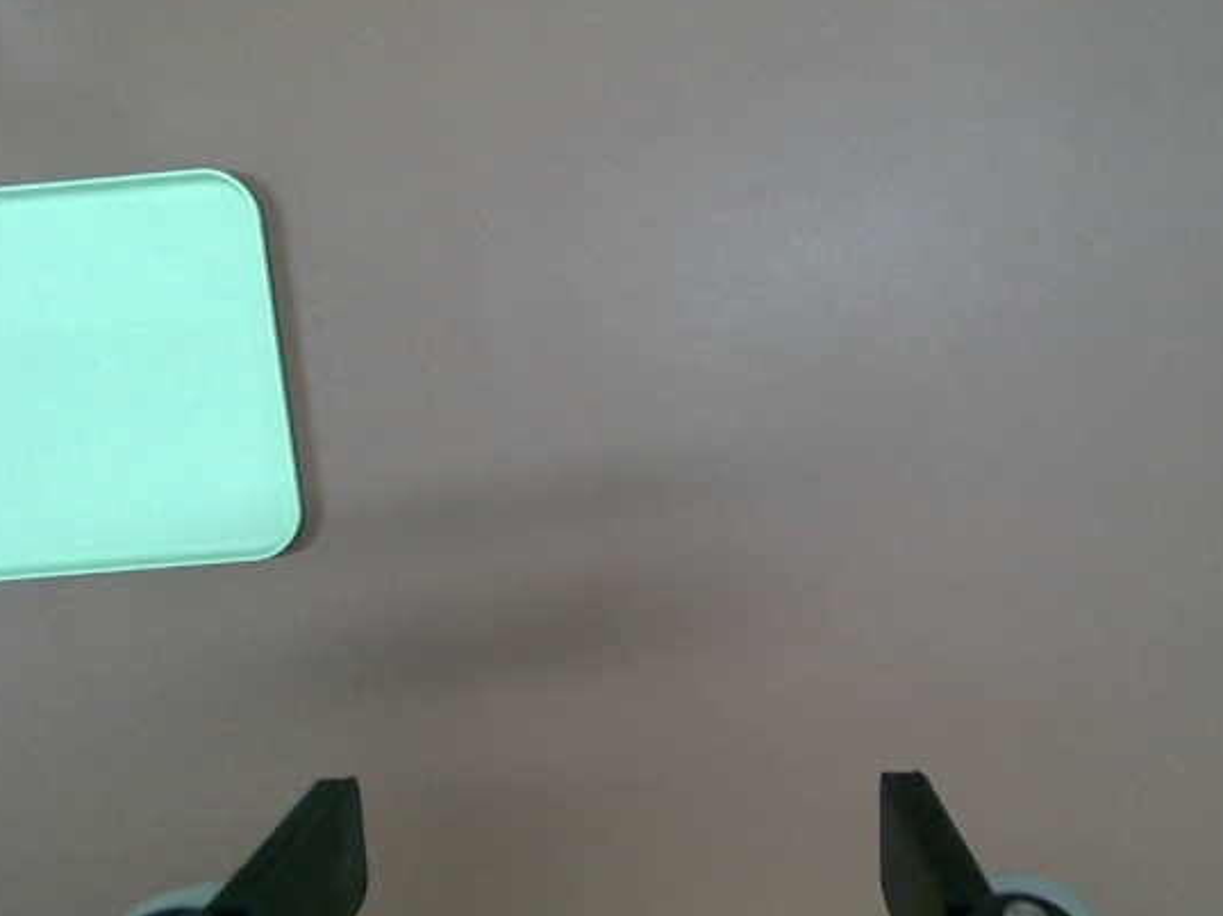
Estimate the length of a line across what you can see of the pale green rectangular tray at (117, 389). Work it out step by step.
Real span ~ 26.8 cm
Opposite edges: (95, 180), (126, 570)
Span in the image = sqrt((126 - 95)**2 + (570 - 180)**2) = 391 px
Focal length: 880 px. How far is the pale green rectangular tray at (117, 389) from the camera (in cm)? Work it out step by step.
Depth = focal length * real span / span in the image = 880 * 26.8 / 391 = 60.3 cm
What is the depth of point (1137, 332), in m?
0.590
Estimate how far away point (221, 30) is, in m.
0.575
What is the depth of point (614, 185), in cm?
58.4
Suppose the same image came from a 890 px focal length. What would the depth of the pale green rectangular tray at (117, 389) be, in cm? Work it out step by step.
Depth = focal length * real span / span in the image = 890 * 26.8 / 391 = 61.0 cm
